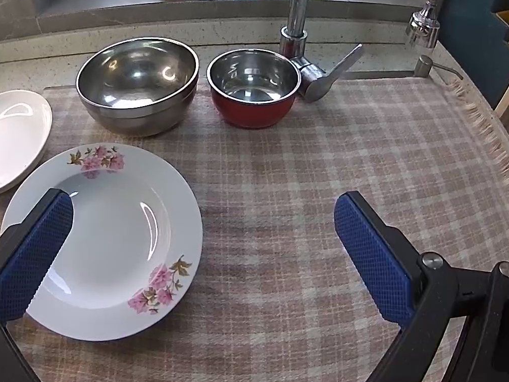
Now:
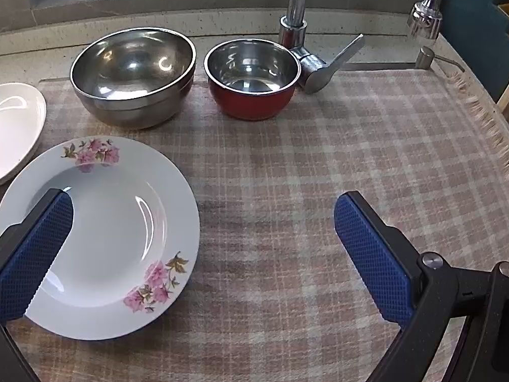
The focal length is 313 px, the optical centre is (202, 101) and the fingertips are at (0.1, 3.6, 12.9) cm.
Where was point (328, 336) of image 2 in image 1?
[327, 337]
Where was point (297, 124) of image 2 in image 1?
[297, 132]
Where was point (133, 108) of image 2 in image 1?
[138, 116]
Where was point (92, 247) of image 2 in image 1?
[97, 250]
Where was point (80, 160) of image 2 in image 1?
[86, 166]
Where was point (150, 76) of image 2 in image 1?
[154, 85]
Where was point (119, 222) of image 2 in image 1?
[124, 226]
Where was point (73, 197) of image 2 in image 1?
[76, 200]
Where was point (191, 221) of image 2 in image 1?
[194, 226]
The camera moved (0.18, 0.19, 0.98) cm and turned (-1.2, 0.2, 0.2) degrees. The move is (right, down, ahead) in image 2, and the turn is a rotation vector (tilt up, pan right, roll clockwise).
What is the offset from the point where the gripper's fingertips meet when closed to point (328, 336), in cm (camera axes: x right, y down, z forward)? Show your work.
Match in image 1: (327, 337)
Lens distortion: too large to triangulate
Estimated depth ≈ 19.0 cm
Right of the camera ≈ 10.5 cm
Down from the camera ≈ 19.6 cm
Offset = (right, down, depth) - fingertips = (10.5, 19.6, 19.0) - (0.1, 3.6, 12.9) = (10.4, 16.0, 6.1) cm
Between the fingers? no
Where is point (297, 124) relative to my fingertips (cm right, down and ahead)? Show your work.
Match in image 1: (297, 132)
Lens distortion: small
With the camera's turn undone = (297, 132) rotated by (1.2, -0.2, -0.2) degrees = (296, 125)
Parallax in x = 296 - 297 = -1 px, too small to triangulate
Estimated depth ≈ 35.7 cm
Right of the camera ≈ 11.2 cm
Down from the camera ≈ 2.7 cm
Offset = (right, down, depth) - fingertips = (11.2, 2.7, 35.7) - (0.1, 3.6, 12.9) = (11.1, -0.9, 22.8) cm
Between the fingers? no
